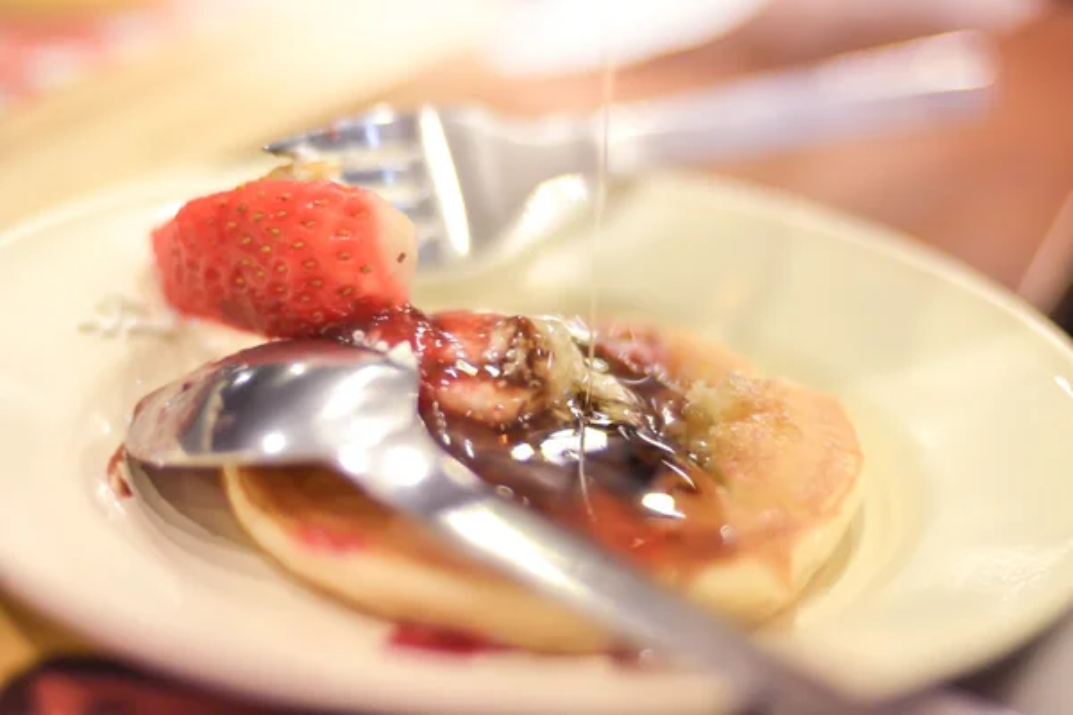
length of the whole strawberry @ (287, 256) - 0.03 m
the fork @ (560, 154) camera depth - 0.27 m
straight-line distance the fork @ (560, 154) to the fork handle @ (805, 106) - 0.07 m
